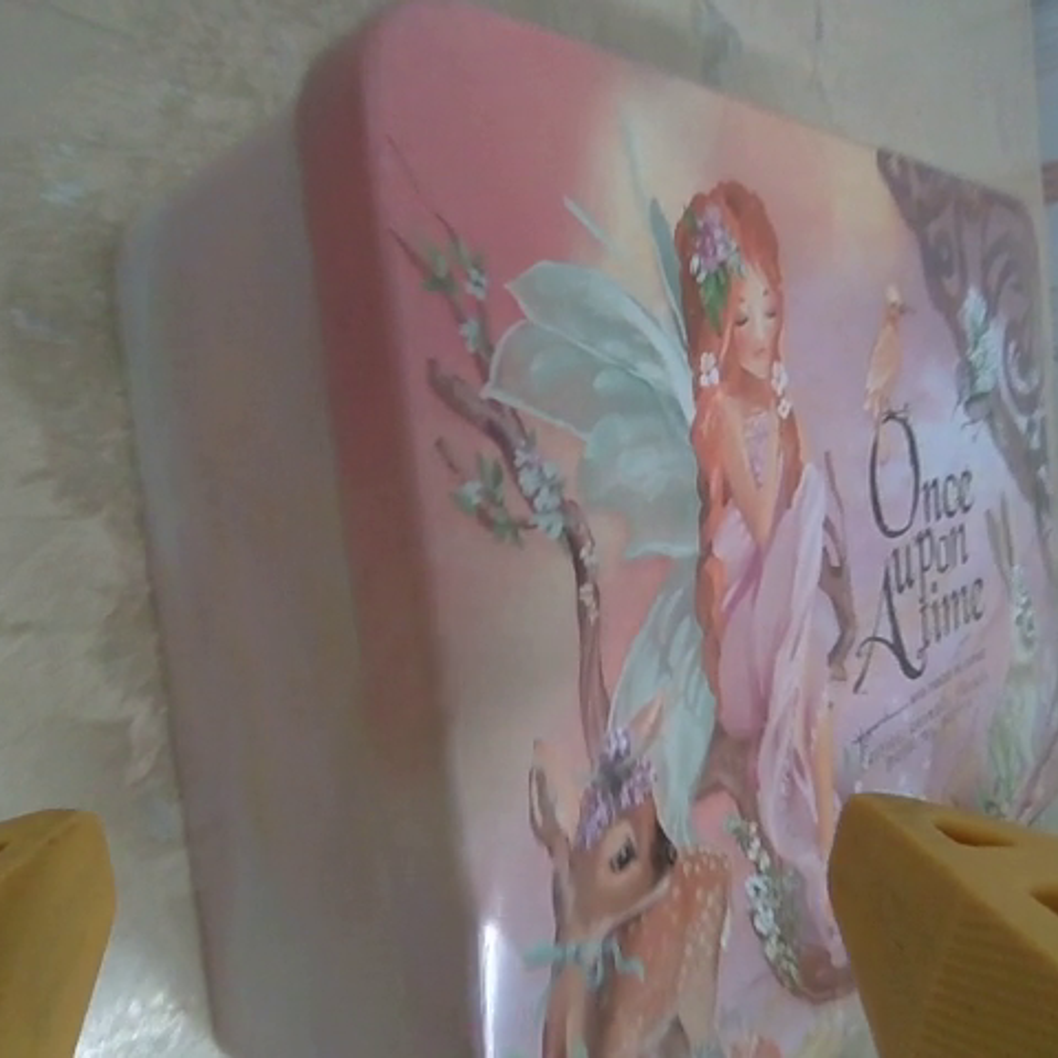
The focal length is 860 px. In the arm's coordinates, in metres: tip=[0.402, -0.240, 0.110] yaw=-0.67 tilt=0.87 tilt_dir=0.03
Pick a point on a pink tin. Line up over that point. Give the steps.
Pink tin: at (483, 549)
Where the gripper would land: (405, 818)
Offset right in the image ≈ 0.007 m
Offset up in the image ≈ 0.032 m
Image right, in the arm's axes = (cos(yaw), sin(yaw)) = (cos(-0.67), sin(-0.67)) = (0.784, -0.621)
Image up, in the arm's axes = (-sin(yaw), cos(yaw)) = (0.621, 0.784)
Move = offset right × image right + offset up × image up = 0.007 × (0.784, -0.621) + 0.032 × (0.621, 0.784) = (0.025, 0.021) m
New position = tip + move = (0.402, -0.240) + (0.025, 0.021) = (0.427, -0.219) m
Distance to move = √(0.025² + 0.021²) = 0.033 m
Lined up before the move (within 0.02 m)? 0.033 ≥ 0.02, so no
